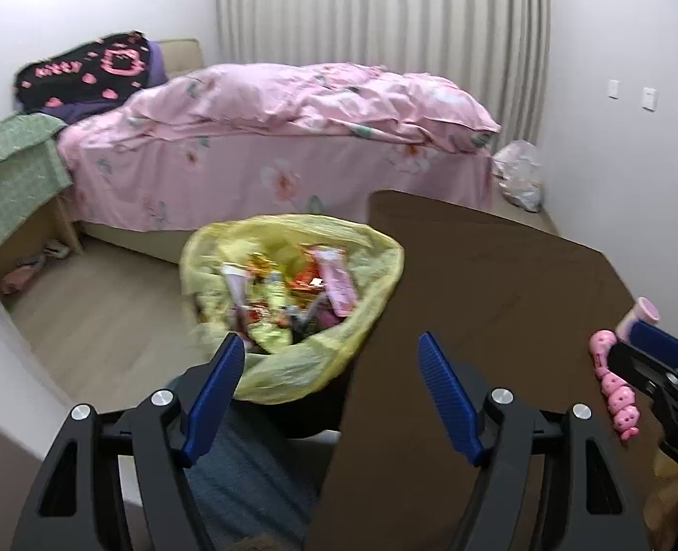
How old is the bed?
Can't tell from the photo.
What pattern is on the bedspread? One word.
Floral
How far is the yellow trash bag at pixel <371, 264> from me, looking through this camera? In cm, please. Reply in plain English.
Somewhere near 34.9 centimetres.
I'm trying to tell which is farther from the camera, the pink floral duvet at pixel <283, 146> or the denim-clad leg at pixel <254, 480>. Reply in plain English.
The pink floral duvet lies farther out.
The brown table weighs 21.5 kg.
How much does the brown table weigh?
21.5 kg
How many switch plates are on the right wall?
There are two switch plates on the wall.
